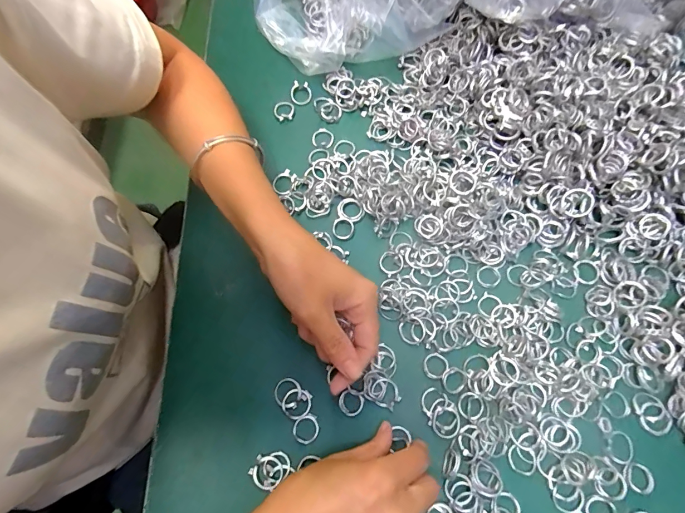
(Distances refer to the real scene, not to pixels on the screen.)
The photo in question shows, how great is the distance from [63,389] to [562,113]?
1.409 feet

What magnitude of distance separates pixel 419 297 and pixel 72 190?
0.256m

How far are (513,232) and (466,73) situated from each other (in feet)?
0.565

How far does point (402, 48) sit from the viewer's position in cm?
42.5

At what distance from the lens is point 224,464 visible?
0.965 feet

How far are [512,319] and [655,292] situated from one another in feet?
0.405

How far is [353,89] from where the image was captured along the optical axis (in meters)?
0.410

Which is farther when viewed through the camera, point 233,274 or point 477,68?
point 477,68

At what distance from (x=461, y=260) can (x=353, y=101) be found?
19.8 cm

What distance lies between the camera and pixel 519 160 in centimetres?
36.6

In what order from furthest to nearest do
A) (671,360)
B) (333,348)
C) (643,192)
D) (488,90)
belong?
(488,90)
(643,192)
(671,360)
(333,348)

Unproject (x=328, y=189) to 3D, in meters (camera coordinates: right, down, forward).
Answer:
(-0.013, -0.063, 0.371)

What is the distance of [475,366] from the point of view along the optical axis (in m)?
0.320

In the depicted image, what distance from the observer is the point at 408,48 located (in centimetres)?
42.4

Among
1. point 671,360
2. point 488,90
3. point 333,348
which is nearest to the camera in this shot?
point 333,348

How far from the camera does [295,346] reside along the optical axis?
32.4 centimetres

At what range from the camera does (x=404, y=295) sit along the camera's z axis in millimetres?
332

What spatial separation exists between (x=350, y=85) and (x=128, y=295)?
0.294 metres

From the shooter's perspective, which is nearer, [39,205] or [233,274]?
[39,205]

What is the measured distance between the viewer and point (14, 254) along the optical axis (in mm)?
195

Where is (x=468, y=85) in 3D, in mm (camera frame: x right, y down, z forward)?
(128, -173, 400)

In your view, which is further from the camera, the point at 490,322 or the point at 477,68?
the point at 477,68

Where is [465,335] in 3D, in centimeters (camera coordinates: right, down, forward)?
(10.2, 6.5, 32.6)
